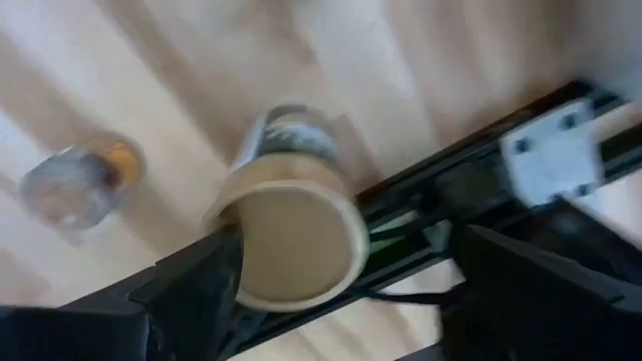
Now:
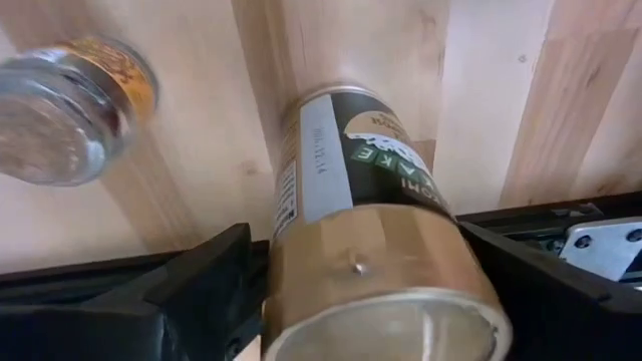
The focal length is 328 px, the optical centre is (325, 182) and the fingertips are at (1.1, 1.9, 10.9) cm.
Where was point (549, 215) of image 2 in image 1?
[485, 135]
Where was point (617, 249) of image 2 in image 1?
[562, 139]
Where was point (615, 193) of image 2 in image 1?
[544, 94]
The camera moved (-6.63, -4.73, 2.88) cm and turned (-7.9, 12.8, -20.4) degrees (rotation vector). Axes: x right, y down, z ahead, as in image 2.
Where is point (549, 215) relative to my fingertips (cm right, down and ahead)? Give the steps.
Same point in image 1: (485, 135)
Lens distortion: small
Corrected for the turn = (485, 135) rotated by (7.9, -12.8, 20.4) degrees = (418, 138)
Parallax in x = 418 - 549 = -131 px
Pixels from centre = 418 - 325 = 93 px
Depth = (focal length · move right - pixels from centre · move ahead) / parallax = (328 · (-6.63) - 93 · 2.88) / (-131) = (-2174.64 - 267.84) / (-131) = -2442.48 / (-131) = 18.6 cm
Right of the camera ≈ 12.9 cm
Down from the camera ≈ 1.9 cm
From the fingertips = (right, down, depth) - fingertips = (12.9, 1.9, 18.6) - (1.1, 1.9, 10.9) = (11.8, 0.0, 7.7) cm
Would the fingertips close on that exact spot? no
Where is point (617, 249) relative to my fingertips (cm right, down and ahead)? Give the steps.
Same point in image 1: (562, 139)
Lens distortion: small
Corrected for the turn = (562, 139) rotated by (7.9, -12.8, 20.4) degrees = (475, 166)
Parallax in x = 475 - 617 = -142 px
Pixels from centre = 475 - 325 = 150 px
Depth = (focal length · move right - pixels from centre · move ahead) / parallax = (328 · (-6.63) - 150 · 2.88) / (-142) = (-2174.64 - 432) / (-142) = -2606.64 / (-142) = 18.4 cm
Right of the camera ≈ 16.6 cm
Down from the camera ≈ 3.8 cm
From the fingertips = (right, down, depth) - fingertips = (16.6, 3.8, 18.4) - (1.1, 1.9, 10.9) = (15.5, 1.9, 7.5) cm
Would the fingertips close on that exact spot? no
